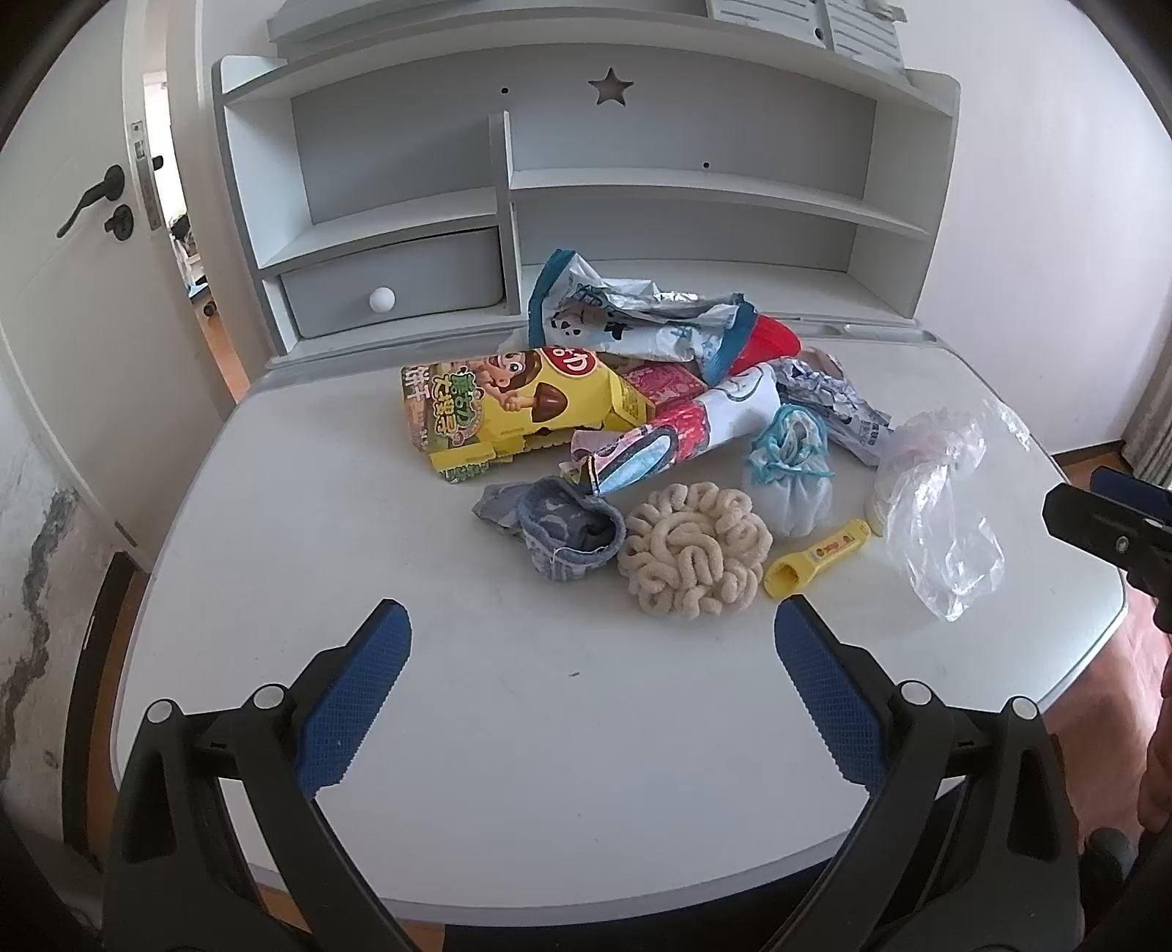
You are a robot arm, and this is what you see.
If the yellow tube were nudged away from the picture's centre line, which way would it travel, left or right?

right

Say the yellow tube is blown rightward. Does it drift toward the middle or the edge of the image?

the edge

